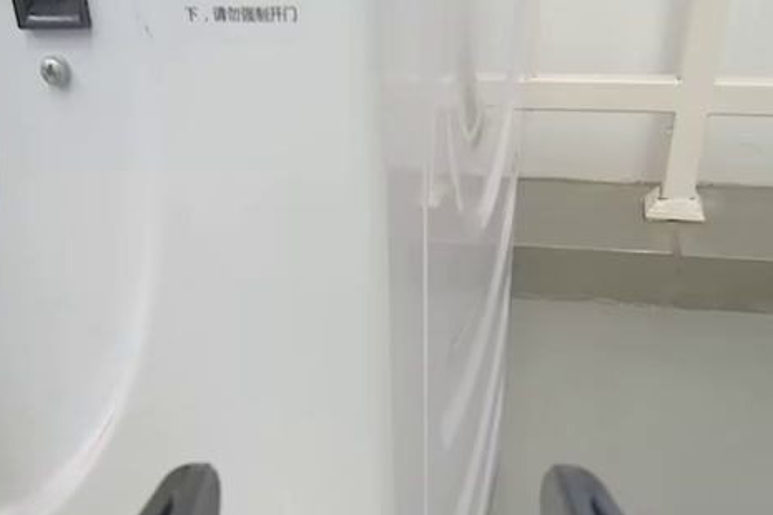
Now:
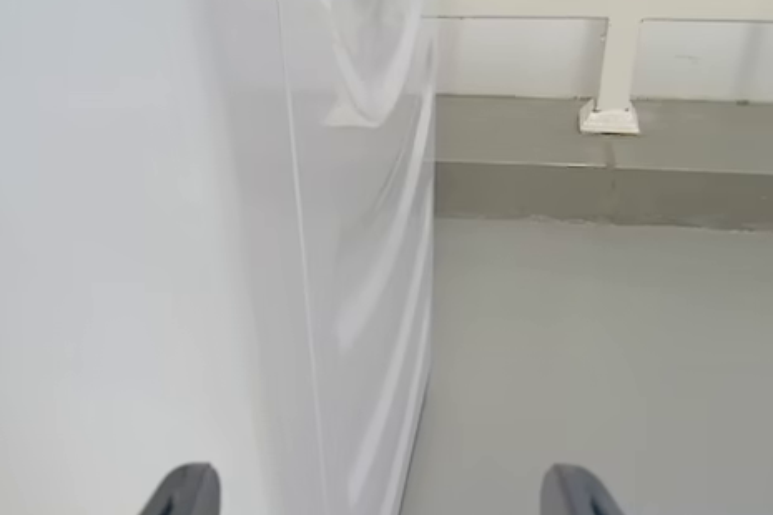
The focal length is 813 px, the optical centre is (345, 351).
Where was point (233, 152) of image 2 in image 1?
[389, 298]
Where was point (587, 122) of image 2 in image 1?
[653, 209]
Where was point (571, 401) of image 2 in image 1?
[640, 487]
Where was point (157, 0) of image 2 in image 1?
[338, 178]
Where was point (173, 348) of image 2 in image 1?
[316, 458]
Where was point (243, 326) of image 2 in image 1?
[382, 442]
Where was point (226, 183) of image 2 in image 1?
[381, 324]
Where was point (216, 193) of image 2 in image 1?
[372, 332]
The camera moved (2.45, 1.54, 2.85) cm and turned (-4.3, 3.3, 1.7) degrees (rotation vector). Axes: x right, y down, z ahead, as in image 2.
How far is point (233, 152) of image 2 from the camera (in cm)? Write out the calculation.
Match in image 1: (389, 298)
Lens distortion: small
Without the rotation = (389, 298) rotated by (4.3, -3.3, -1.7) degrees = (340, 236)
Parallax in x = 340 - 233 = 107 px
Pixels from centre = 340 - 345 = -5 px
Depth = (focal length * move right - pixels from centre * move ahead) / parallax = (813 * 2.45 - (-5) * 2.85) / 107 = (1991.85 - (-14.25)) / 107 = 2006.1 / 107 = 18.7 cm
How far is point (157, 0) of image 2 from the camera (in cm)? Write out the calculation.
Match in image 1: (338, 178)
Lens distortion: small
Without the rotation = (338, 178) rotated by (4.3, -3.3, -1.7) degrees = (284, 114)
Parallax in x = 284 - 157 = 127 px
Pixels from centre = 284 - 345 = -61 px
Depth = (focal length * move right - pixels from centre * move ahead) / parallax = (813 * 2.45 - (-61) * 2.85) / 127 = (1991.85 - (-173.85)) / 127 = 2165.7 / 127 = 17.1 cm
